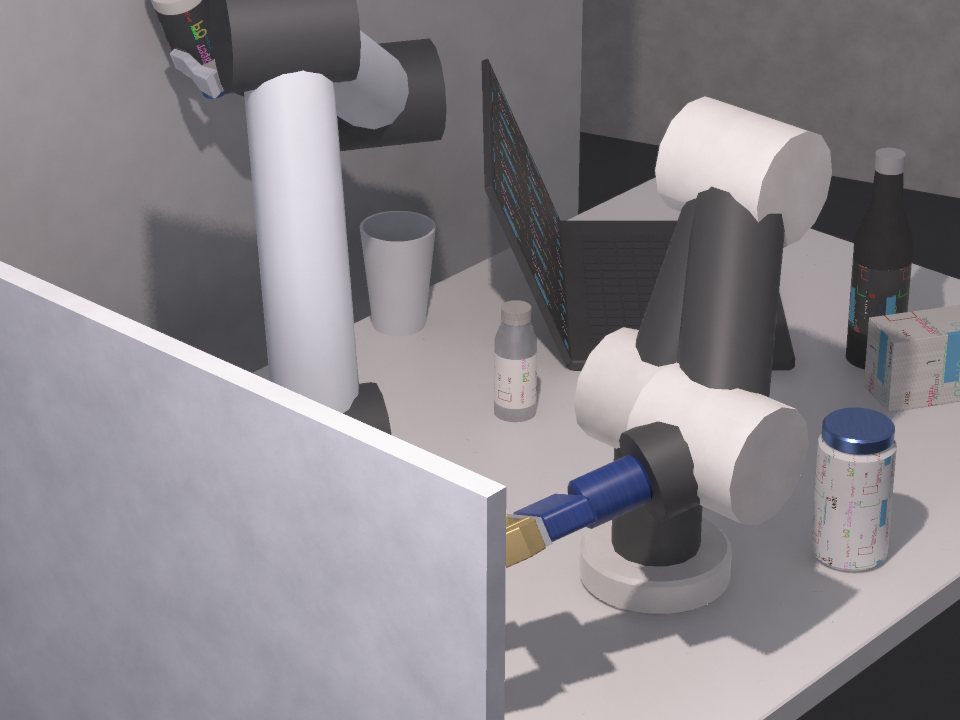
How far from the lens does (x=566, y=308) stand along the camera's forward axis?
2.91 metres

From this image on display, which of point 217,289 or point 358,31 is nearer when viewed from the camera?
point 358,31

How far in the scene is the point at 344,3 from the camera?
7.390 ft

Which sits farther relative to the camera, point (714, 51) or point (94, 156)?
point (714, 51)

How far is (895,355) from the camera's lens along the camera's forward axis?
106.75 inches

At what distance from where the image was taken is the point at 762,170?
7.511ft

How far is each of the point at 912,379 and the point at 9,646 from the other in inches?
37.41

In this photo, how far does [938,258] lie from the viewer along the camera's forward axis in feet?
15.74

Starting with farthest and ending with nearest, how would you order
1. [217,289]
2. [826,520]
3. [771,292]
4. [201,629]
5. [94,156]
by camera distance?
[217,289] → [94,156] → [826,520] → [771,292] → [201,629]

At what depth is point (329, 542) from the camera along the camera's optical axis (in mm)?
1987

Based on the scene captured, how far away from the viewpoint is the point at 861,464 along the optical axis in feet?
7.93

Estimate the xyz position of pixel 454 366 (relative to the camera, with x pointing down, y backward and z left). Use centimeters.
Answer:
(0.7, -282.7, 2.6)

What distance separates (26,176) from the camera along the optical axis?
8.755 ft

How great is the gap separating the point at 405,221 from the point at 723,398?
74.7 cm

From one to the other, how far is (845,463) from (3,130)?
2.846 ft

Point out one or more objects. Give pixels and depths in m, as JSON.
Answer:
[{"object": "jar", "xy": [853, 489], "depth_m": 2.429}, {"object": "bottle", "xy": [880, 255], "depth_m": 2.760}]

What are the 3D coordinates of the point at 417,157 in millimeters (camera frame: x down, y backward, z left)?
(-231, -3116, 71)

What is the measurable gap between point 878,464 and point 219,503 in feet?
2.16
